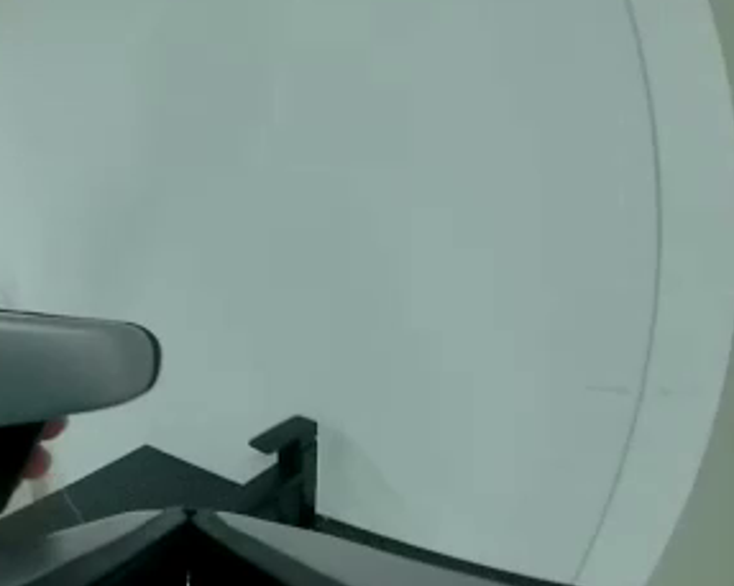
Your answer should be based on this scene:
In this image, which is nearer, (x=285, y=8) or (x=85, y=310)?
(x=285, y=8)

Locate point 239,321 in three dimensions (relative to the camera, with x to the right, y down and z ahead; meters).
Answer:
(-0.189, 0.042, 0.561)

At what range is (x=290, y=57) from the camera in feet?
1.556

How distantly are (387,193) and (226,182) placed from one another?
238 mm

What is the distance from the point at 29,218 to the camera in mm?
747

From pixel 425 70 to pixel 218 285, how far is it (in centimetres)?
40.3

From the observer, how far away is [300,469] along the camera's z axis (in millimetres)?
479

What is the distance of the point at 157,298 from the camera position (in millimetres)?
614

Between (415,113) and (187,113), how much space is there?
1.139ft

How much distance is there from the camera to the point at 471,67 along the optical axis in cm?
41.6

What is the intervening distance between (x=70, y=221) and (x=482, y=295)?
817mm

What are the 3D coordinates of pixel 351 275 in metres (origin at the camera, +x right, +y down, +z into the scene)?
(-0.018, -0.022, 0.495)

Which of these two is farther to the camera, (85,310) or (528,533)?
(85,310)

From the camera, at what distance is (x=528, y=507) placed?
45.9 cm

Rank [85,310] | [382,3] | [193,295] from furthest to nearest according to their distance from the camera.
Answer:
[85,310] → [193,295] → [382,3]

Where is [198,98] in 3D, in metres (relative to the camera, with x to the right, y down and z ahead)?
(-0.237, -0.308, 0.527)

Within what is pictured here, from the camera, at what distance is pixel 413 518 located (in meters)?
0.510

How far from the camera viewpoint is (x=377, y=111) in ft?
1.491

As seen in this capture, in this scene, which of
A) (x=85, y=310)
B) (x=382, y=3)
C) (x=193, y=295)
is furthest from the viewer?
(x=85, y=310)

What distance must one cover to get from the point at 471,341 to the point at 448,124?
237 mm

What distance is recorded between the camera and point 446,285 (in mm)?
461

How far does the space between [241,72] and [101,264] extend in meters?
0.480

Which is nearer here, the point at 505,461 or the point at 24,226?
the point at 505,461
